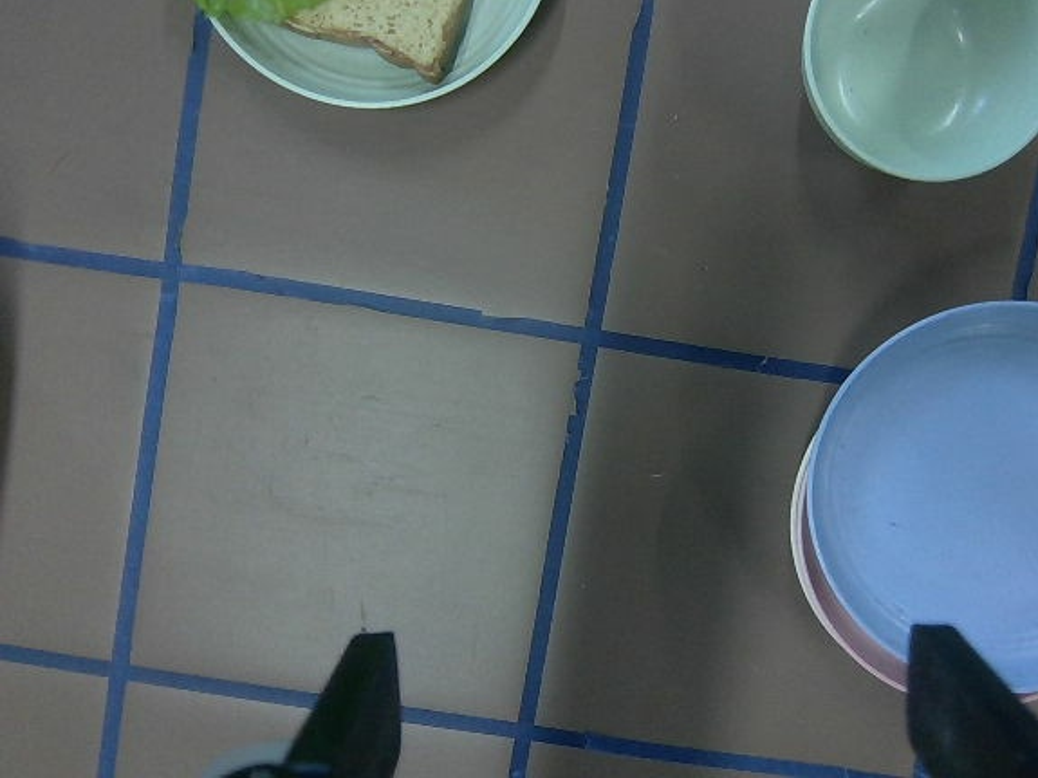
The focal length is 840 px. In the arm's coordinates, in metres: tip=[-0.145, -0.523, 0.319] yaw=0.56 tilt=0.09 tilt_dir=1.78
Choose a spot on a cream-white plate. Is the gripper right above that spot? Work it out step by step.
Cream-white plate: at (343, 74)
Spot straight below the gripper: (591, 430)
Gap right in the picture ≈ -0.134 m
Gap up in the picture ≈ 0.203 m
Picture right, in the arm's axes = (cos(yaw), sin(yaw)) = (cos(0.56), sin(0.56)) = (0.847, 0.531)
Picture up, in the arm's axes = (-sin(yaw), cos(yaw)) = (-0.531, 0.847)
Move = gap right × picture right + gap up × picture up = -0.134 × (0.847, 0.531) + 0.203 × (-0.531, 0.847) = (-0.221, 0.101) m
New position = tip + move = (-0.145, -0.523) + (-0.221, 0.101) = (-0.366, -0.422) m
Length of the move = √((-0.221)² + 0.101²) = 0.243 m
Lined up (within 0.02 m)? 0.243 ≥ 0.02, so no
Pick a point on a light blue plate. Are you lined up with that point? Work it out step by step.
Light blue plate: at (984, 470)
Spot straight below the gripper: (591, 430)
Gap right in the picture ≈ 0.228 m
Gap up in the picture ≈ -0.027 m
Picture right, in the arm's axes = (cos(yaw), sin(yaw)) = (cos(0.56), sin(0.56)) = (0.847, 0.531)
Picture up, in the arm's axes = (-sin(yaw), cos(yaw)) = (-0.531, 0.847)
Move = gap right × picture right + gap up × picture up = 0.228 × (0.847, 0.531) + (-0.027) × (-0.531, 0.847) = (0.207, 0.098) m
New position = tip + move = (-0.145, -0.523) + (0.207, 0.098) = (0.062, -0.425) m
Length of the move = √(0.207² + 0.098²) = 0.229 m
Lined up (within 0.02 m)? 0.229 ≥ 0.02, so no
